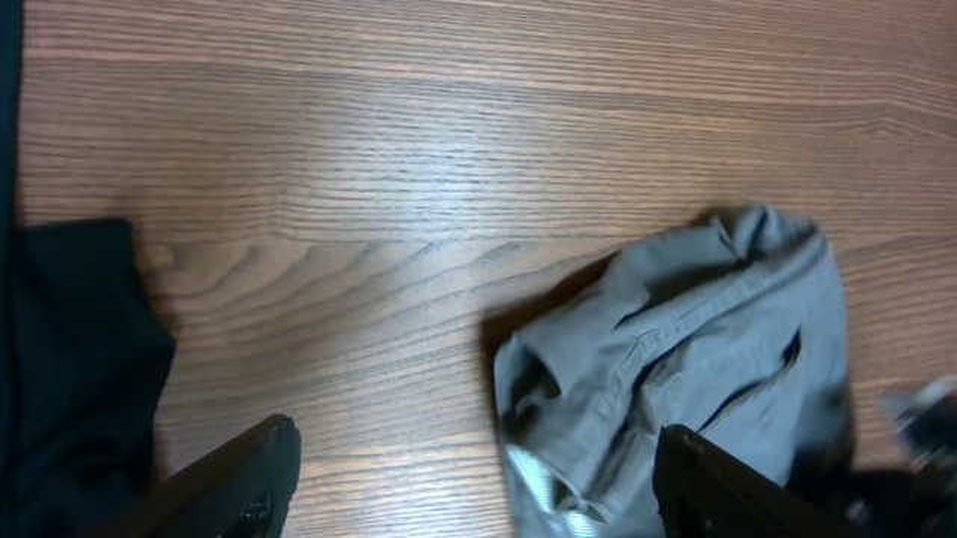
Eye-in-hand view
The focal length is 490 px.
Prompt: What's the z-distance of the grey cloth at (699,342) from the camera in m? A rough figure will do. Number only.
Response: 0.31

Prompt: what sideways move puts the gripper in line with the grey cloth at (699,342) in m? A rough figure will do.
Response: right by 0.14

